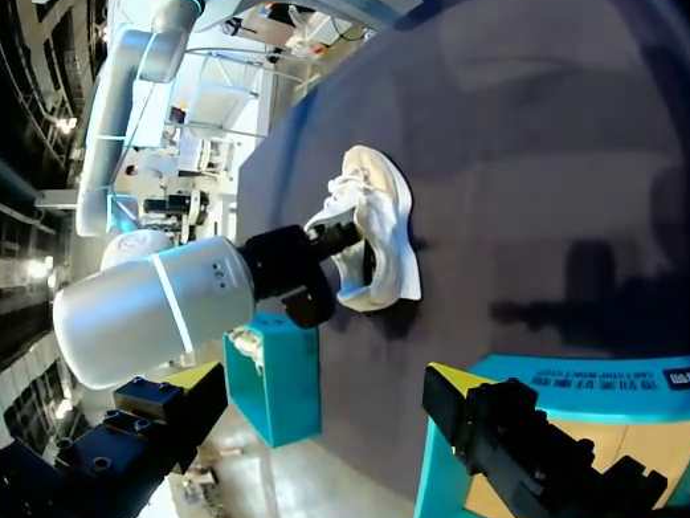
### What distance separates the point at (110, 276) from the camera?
170 mm.

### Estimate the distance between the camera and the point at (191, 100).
2963 mm.

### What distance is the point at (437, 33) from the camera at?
363 mm.

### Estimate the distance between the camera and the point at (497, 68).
293 mm.

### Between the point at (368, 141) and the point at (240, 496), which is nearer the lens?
The point at (368, 141).

